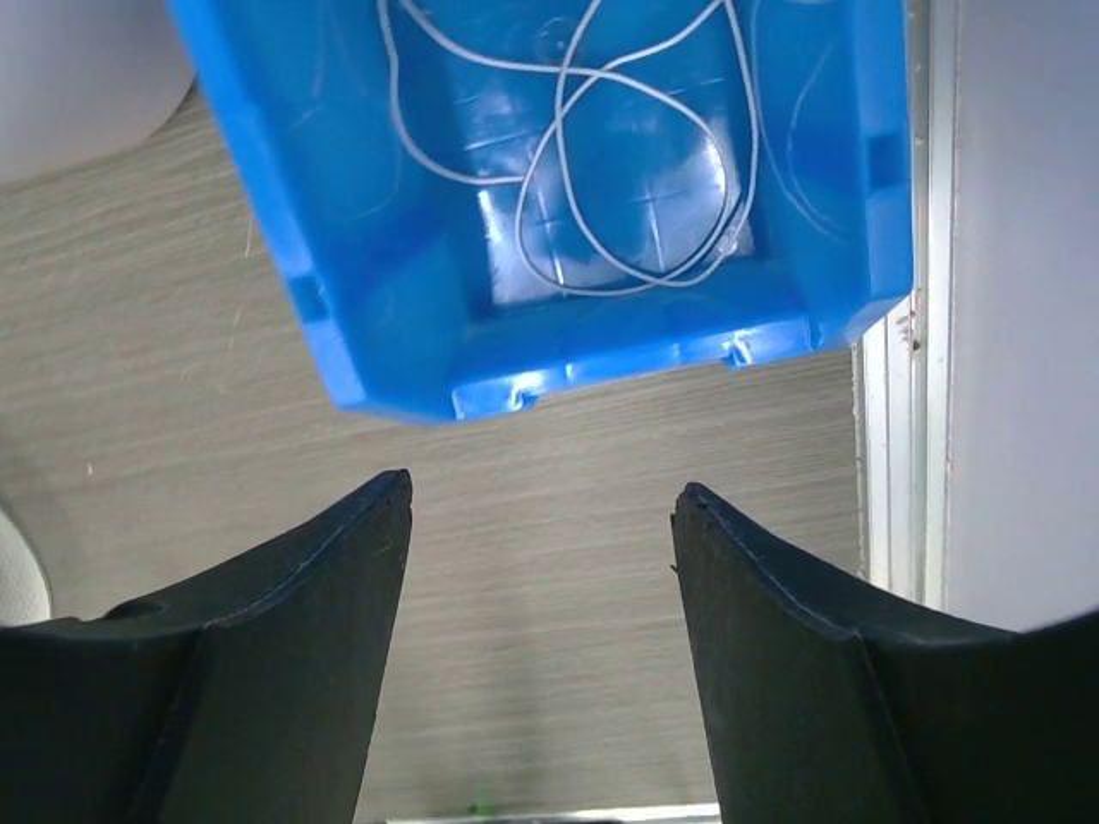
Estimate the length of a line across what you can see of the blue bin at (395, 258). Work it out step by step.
True size ≈ 15.5 cm
Opposite edges: (255, 211), (910, 211)
Size in pixels = 910 − 255 = 655 px
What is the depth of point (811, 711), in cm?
7.2
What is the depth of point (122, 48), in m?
0.19
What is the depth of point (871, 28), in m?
0.14
